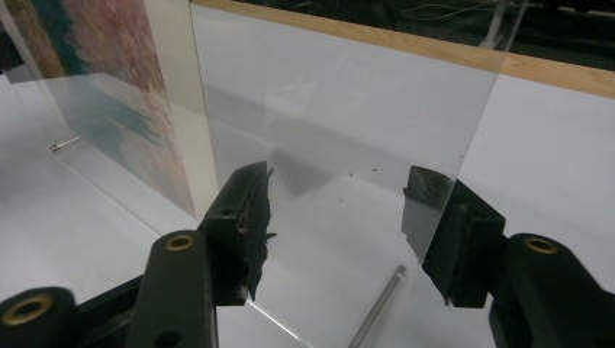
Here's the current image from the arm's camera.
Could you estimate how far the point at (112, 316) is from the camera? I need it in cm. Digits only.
6.2

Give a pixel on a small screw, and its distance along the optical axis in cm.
(55, 148), 31.1 centimetres

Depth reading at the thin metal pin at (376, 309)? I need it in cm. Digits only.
17.9

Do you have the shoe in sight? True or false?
false

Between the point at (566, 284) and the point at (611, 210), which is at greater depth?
point at (611, 210)

